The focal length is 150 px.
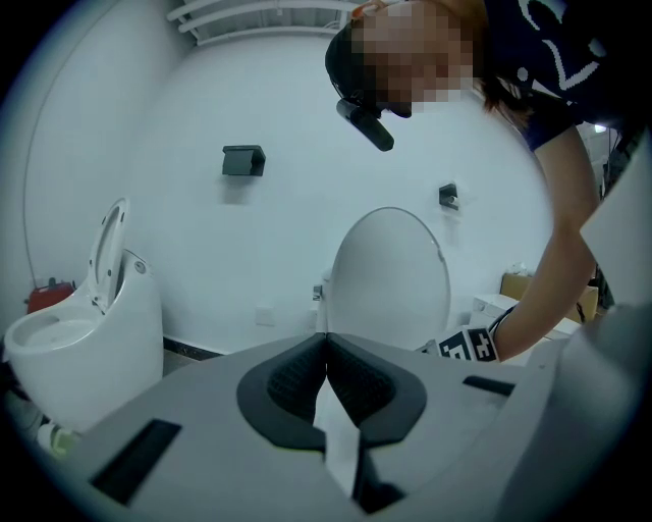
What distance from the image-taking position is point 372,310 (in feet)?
1.241

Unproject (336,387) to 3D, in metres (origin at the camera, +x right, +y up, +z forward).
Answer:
(0.007, -0.093, 0.092)

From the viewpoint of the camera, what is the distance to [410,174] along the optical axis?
75.3cm

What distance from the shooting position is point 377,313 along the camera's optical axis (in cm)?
37.9

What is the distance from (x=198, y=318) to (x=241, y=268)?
15.89 inches

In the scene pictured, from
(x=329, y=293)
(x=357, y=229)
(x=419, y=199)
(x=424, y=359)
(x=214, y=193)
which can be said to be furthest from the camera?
(x=419, y=199)

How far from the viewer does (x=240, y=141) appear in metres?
0.639

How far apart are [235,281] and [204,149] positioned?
76.9 centimetres

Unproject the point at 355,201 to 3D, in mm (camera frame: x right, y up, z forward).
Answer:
(141, 284, 721)

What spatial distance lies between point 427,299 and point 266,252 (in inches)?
25.97

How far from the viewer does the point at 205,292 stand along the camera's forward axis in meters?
0.660

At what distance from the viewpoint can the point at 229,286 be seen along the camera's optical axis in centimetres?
67.4

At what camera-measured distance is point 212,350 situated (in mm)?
672

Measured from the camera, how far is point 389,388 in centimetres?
5.1

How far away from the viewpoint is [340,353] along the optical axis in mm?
89

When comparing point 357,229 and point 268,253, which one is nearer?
point 357,229

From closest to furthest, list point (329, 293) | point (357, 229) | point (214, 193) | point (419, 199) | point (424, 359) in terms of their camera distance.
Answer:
point (424, 359) → point (329, 293) → point (357, 229) → point (214, 193) → point (419, 199)

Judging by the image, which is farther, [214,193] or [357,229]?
[214,193]

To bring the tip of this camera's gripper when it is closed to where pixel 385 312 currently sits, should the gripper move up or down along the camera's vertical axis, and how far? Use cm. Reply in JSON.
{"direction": "down", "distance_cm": 8.9}

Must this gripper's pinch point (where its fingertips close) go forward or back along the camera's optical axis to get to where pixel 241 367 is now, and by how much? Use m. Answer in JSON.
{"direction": "back", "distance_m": 0.050}

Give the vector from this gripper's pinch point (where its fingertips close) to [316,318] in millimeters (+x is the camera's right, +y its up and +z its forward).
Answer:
(-57, -240, 616)

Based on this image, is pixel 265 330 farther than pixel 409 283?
Yes

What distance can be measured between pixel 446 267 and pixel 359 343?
1.524ft

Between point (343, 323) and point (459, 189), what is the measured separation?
1051mm

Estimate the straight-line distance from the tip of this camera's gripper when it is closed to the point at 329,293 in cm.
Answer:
26.0

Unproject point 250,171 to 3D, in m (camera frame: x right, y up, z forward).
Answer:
(-0.328, 0.376, 0.570)

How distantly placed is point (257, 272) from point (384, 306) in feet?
1.870
